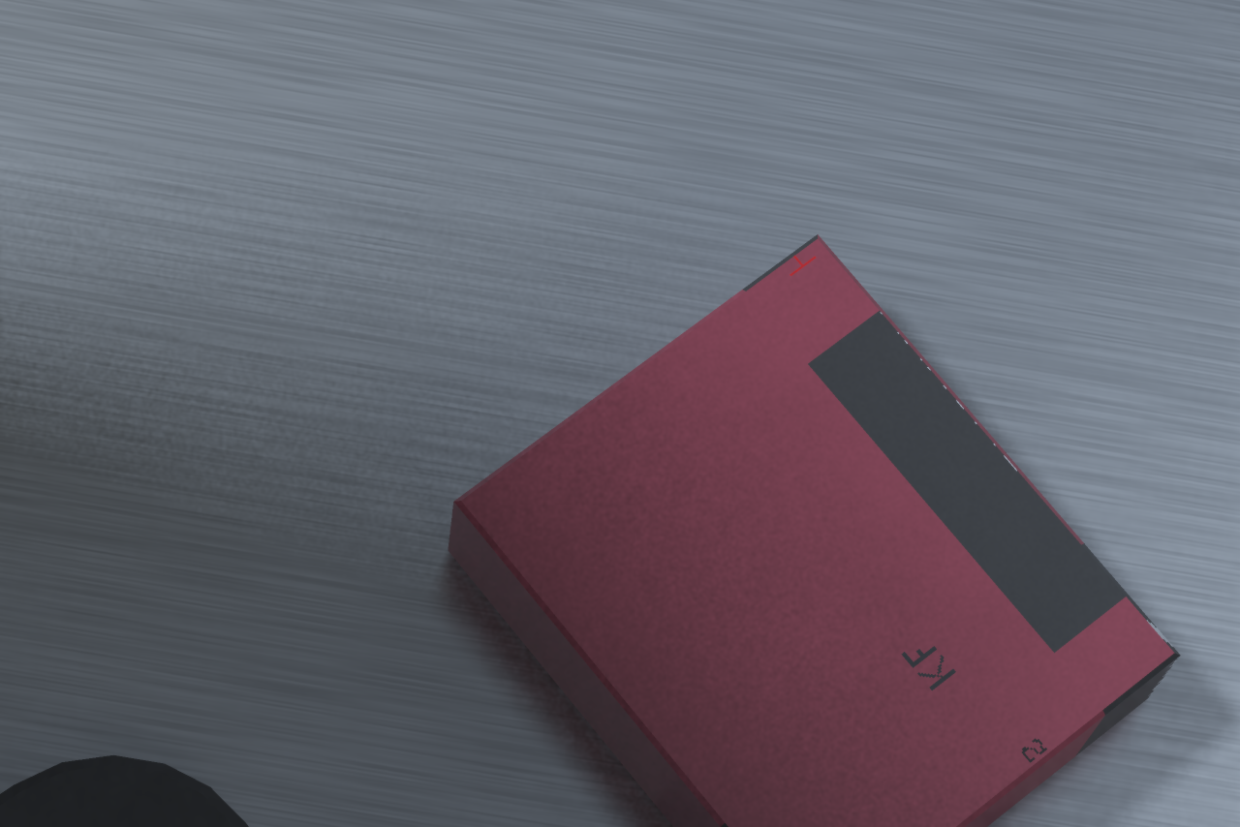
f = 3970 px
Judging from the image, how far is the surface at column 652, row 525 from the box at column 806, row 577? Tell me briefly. roughly 25 millimetres
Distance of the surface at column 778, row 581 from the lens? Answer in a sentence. It's about 609 millimetres away.
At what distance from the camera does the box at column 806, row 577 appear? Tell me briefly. Close to 610 millimetres.
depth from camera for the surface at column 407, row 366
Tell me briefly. Approximately 645 millimetres.
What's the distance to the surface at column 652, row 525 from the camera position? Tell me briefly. 611 millimetres, roughly.
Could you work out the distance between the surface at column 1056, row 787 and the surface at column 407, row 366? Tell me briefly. Estimated: 125 millimetres.
